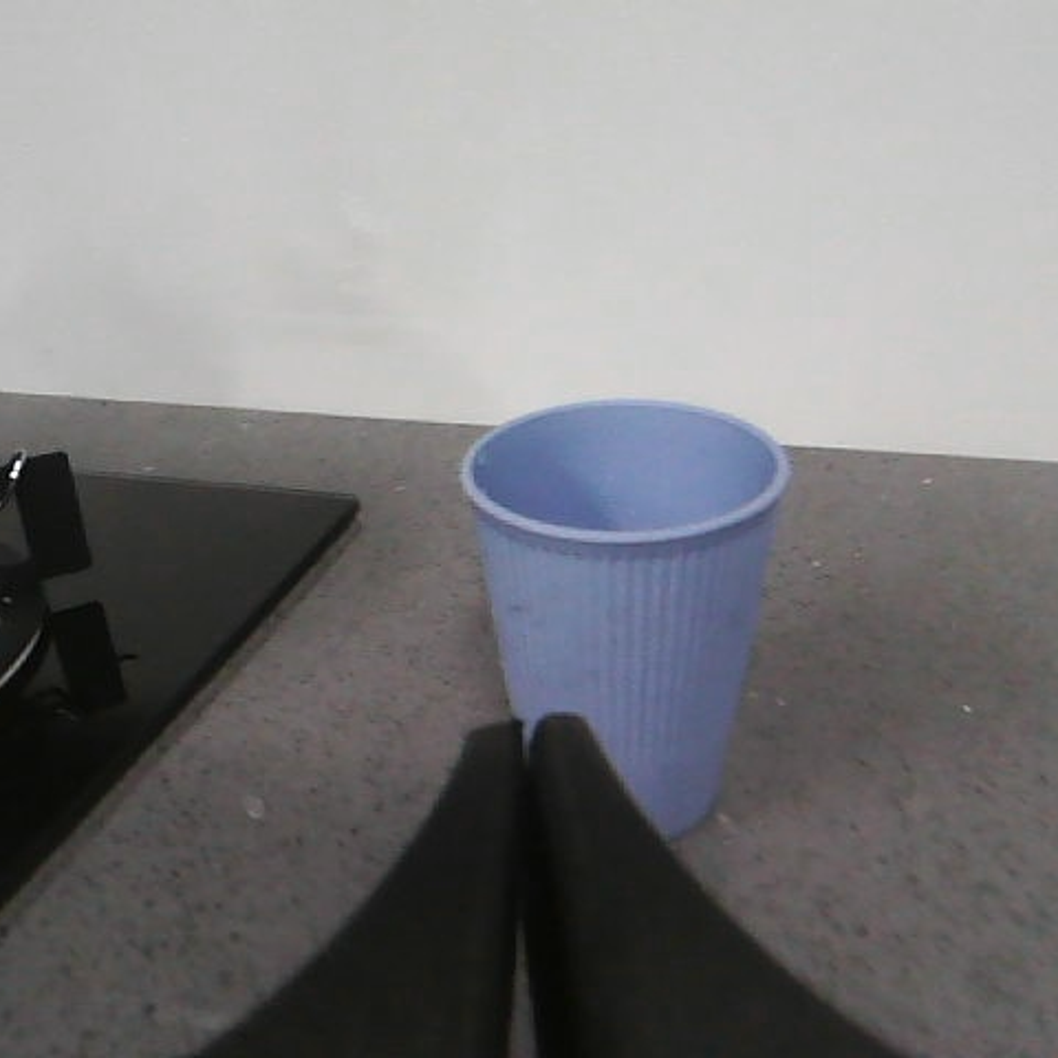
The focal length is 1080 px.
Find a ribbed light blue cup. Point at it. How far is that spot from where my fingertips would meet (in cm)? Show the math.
Where the fingertips would meet: at (543, 799), depth ≈ 11.7 cm
Ribbed light blue cup: at (624, 512), depth ≈ 30.3 cm
Forward = object depth - fingertip depth = 30.3 - 11.7 = 18.6 cm
Right of the fingertips ≈ 2.4 cm
Down from the fingertips ≈ -3.0 cm
Distance = √(forward² + right² + down²) = √(18.6² + 2.4² + (-3.0)²) = 19.0 cm
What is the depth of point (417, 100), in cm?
50.7
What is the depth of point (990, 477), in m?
0.48
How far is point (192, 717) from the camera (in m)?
0.36
